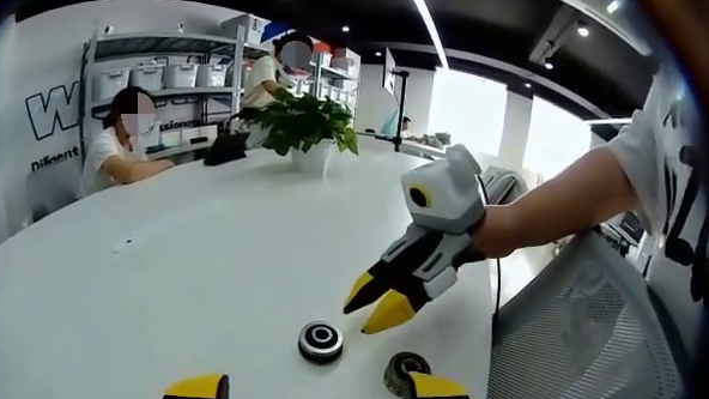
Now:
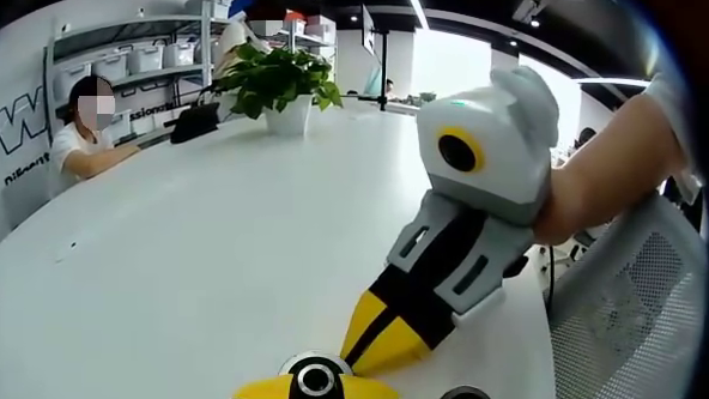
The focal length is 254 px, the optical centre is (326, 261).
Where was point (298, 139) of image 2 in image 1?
[319, 176]
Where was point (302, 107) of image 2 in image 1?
[324, 149]
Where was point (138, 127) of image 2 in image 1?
[166, 139]
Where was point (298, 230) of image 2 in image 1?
[316, 254]
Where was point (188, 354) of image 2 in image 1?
[241, 321]
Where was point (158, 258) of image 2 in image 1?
[213, 261]
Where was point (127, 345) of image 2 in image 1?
[193, 314]
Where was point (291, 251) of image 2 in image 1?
[310, 267]
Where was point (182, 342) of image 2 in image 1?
[236, 314]
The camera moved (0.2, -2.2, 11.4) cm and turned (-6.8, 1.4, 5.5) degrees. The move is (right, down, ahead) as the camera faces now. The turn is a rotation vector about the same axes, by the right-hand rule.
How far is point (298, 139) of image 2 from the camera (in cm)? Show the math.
In image 1: (319, 176)
Lens distortion: too large to triangulate
Estimated depth ≈ 63.3 cm
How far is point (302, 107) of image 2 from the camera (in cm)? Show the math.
In image 1: (324, 149)
Lens distortion: too large to triangulate
Estimated depth ≈ 64.0 cm
